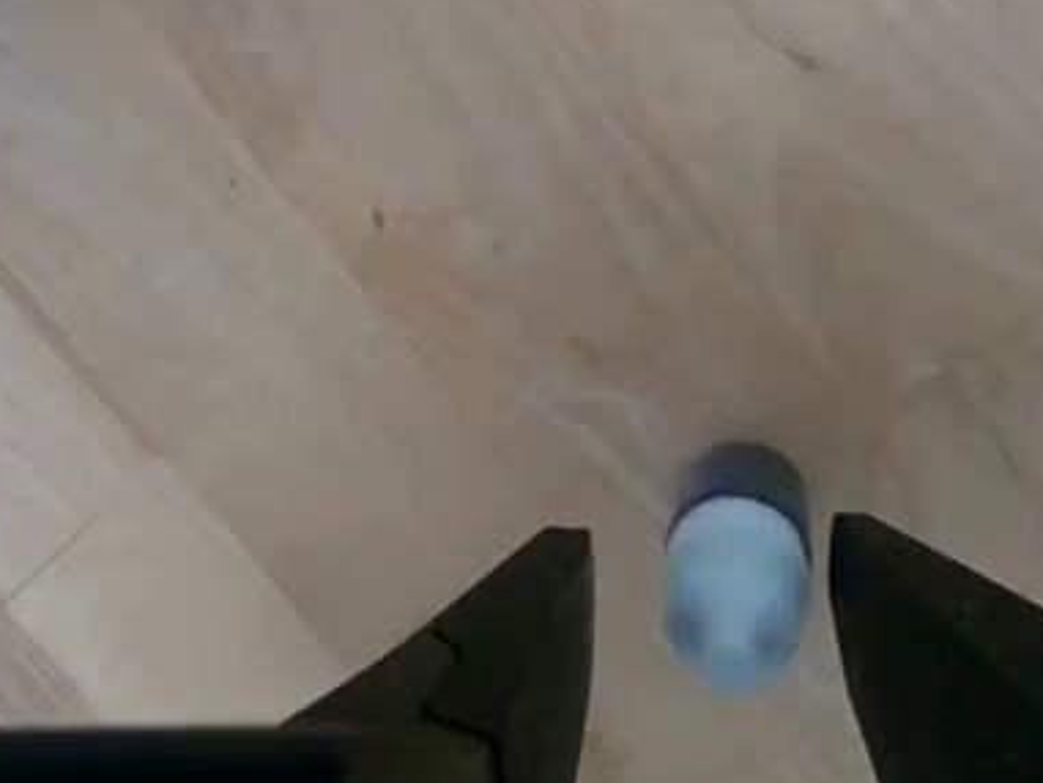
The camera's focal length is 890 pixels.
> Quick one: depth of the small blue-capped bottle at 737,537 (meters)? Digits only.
0.102
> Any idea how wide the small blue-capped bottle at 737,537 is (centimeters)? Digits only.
1.7
